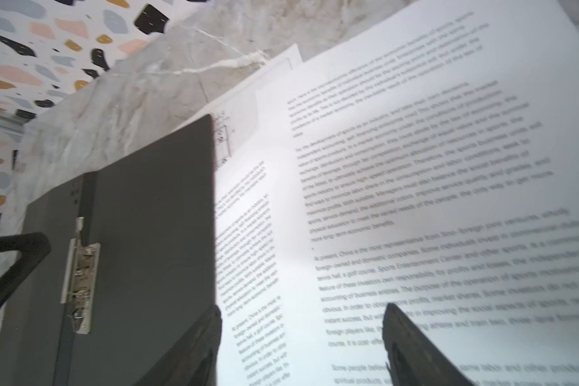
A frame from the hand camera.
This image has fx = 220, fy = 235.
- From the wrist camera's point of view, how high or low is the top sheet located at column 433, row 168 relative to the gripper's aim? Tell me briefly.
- Around 38 millimetres up, I think.
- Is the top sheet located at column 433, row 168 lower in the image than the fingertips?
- No.
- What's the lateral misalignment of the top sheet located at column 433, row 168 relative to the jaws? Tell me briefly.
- 85 millimetres to the right, roughly.
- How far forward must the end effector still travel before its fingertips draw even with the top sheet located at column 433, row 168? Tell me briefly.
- 67 millimetres ahead.
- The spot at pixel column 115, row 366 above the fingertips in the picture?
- No.
